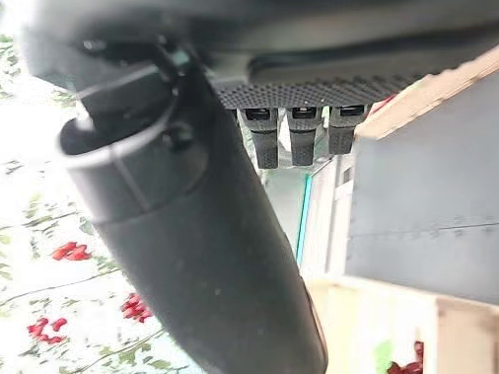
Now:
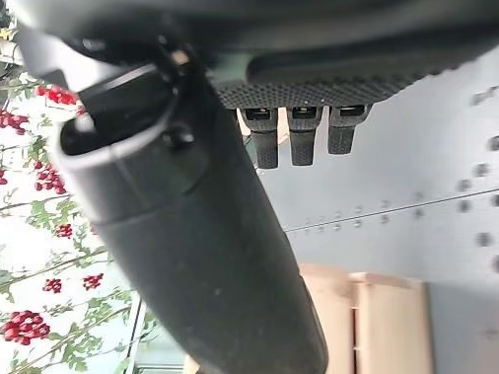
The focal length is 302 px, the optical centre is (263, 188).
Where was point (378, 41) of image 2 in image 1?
on the gripper
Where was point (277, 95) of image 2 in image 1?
on the gripper
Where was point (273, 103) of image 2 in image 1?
on the gripper
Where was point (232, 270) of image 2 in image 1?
on the gripper
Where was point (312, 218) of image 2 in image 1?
[438, 215]
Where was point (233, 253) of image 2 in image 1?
on the gripper
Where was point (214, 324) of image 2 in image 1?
on the gripper
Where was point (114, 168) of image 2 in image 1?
on the gripper
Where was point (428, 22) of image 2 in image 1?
on the gripper
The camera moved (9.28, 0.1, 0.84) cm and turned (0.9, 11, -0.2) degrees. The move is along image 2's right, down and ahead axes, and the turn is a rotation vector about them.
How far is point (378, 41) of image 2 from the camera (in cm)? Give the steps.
Same point in image 1: it moves with the camera, so can't triangulate
Estimated depth ≈ 5.0 cm
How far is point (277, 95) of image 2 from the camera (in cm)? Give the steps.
Same point in image 1: it moves with the camera, so can't triangulate
Estimated depth ≈ 7.9 cm
